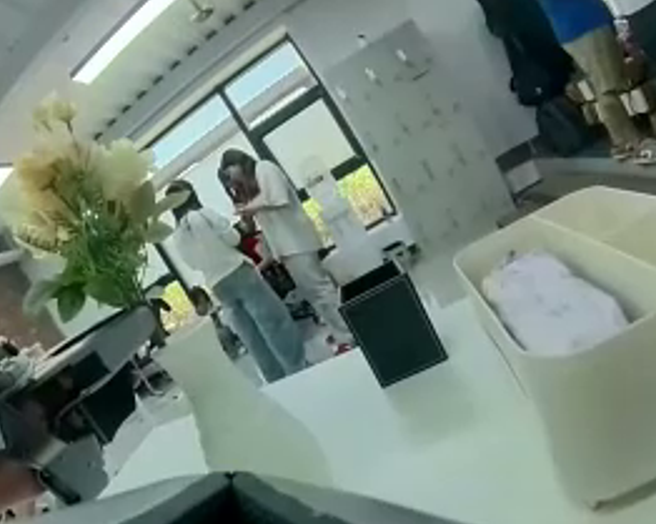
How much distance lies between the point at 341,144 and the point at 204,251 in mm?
2220

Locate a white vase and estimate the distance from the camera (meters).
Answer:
(234, 412), 0.279 meters

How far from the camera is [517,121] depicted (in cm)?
321.9

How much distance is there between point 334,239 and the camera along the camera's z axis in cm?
335.0

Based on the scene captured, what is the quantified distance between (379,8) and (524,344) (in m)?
3.736

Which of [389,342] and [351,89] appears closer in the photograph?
[389,342]

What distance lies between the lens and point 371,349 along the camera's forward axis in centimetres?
44.0

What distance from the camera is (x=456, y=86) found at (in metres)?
3.214

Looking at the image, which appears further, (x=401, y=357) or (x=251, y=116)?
(x=251, y=116)

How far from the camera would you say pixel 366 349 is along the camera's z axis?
440 mm

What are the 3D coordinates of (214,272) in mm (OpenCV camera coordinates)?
(-659, 54, 2142)

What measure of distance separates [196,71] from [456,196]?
267.5 cm

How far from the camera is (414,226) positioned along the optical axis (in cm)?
330.0

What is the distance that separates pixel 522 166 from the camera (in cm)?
321.7

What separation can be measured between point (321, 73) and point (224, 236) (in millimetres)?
2066

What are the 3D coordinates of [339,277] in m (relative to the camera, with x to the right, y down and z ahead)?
(0.103, 0.132, 3.402)

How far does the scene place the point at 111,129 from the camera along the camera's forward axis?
356.6 cm

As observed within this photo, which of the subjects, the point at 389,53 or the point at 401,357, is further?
the point at 389,53

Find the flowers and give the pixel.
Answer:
(86, 216)
